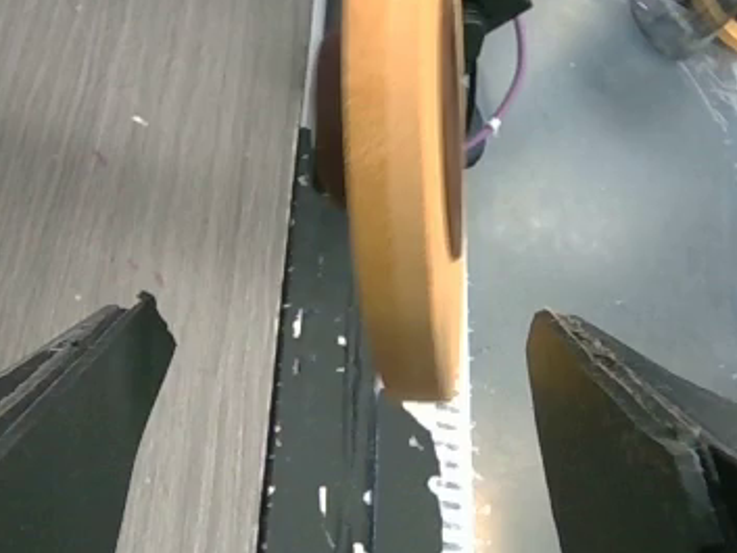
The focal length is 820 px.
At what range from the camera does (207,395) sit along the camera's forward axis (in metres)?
0.41

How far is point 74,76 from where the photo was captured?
0.44 m

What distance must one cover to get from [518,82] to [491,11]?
0.19 meters

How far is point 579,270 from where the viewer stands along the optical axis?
605 mm

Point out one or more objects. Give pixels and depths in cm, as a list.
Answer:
- dripper (395, 97): 11.4 cm

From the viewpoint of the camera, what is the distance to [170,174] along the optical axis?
448 mm

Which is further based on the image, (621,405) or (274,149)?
(274,149)

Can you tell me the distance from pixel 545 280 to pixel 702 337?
6.54 inches

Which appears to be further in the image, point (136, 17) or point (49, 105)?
point (136, 17)

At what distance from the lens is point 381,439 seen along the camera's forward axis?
456mm

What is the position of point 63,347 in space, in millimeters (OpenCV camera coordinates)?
(-44, 10, 118)

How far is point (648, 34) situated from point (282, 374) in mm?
563

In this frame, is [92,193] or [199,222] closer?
[92,193]

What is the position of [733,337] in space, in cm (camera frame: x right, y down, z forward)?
(30.1, 4.9, 68.1)

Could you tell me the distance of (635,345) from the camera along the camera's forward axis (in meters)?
0.61

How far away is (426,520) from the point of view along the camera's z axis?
454 mm

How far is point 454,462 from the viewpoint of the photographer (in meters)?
0.48

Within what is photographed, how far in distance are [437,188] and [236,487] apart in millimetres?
314
